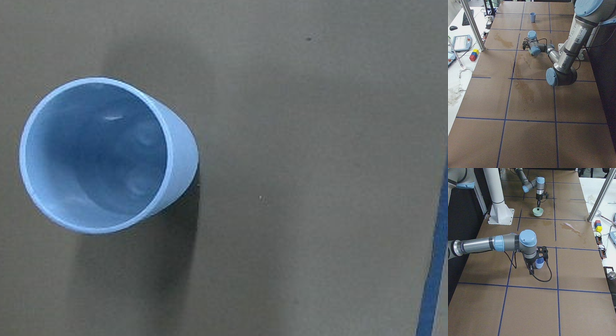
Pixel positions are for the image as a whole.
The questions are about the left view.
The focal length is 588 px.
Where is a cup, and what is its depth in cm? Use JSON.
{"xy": [98, 159], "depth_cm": 37.0}
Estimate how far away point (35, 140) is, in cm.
30.5
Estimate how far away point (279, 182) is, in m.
0.394
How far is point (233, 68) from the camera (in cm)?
39.8
